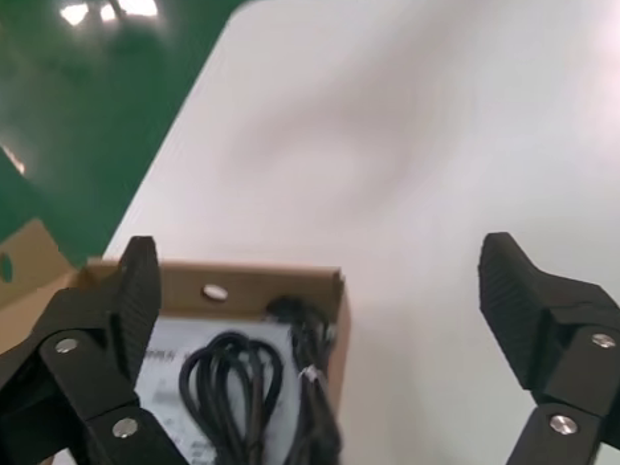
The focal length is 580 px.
Input: Which one is farther, camera-wise: the point at <424, 314> or the point at <600, 109>?
Output: the point at <600, 109>
Input: I want the one farther from the camera, the point at <130, 139> or the point at <400, 171>.
Output: the point at <130, 139>
Input: Can you tell how far the point at <60, 164> is from the camera?
Output: 1.868 m
